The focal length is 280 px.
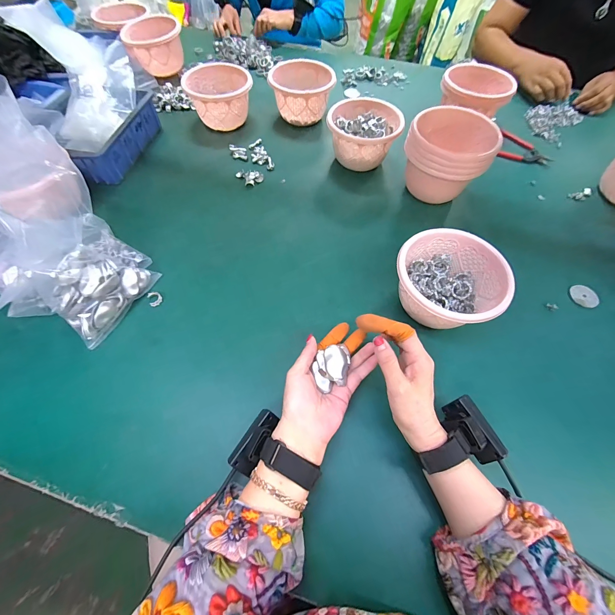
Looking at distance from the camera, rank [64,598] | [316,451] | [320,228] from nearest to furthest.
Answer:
1. [316,451]
2. [320,228]
3. [64,598]

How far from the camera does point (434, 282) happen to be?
417 millimetres

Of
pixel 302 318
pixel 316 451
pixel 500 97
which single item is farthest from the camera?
pixel 500 97

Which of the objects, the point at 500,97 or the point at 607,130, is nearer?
the point at 500,97

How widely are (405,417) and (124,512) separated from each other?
325 mm

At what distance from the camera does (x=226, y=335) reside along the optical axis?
1.400 ft

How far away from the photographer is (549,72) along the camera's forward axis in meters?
0.70

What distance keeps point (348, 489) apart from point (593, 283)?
0.54 meters

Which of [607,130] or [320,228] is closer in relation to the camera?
[320,228]

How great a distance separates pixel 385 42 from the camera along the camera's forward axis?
211.1 cm

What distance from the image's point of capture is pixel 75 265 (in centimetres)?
41.1

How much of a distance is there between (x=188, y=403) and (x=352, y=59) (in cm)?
105.7

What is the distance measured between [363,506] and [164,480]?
0.775ft

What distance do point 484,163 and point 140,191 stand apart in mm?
635

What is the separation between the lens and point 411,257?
43.3 cm

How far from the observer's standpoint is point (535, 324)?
47.1 cm

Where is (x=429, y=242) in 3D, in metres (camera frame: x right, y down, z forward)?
(0.186, -0.099, 0.432)

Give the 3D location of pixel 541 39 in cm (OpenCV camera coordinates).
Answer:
(70.1, -80.2, 84.8)

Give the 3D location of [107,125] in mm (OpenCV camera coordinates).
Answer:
(-412, -376, 585)

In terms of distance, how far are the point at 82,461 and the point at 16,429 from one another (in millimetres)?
95

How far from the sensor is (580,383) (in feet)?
1.50

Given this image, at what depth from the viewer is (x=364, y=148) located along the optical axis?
1.809 ft

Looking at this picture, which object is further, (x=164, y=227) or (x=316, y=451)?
(x=164, y=227)
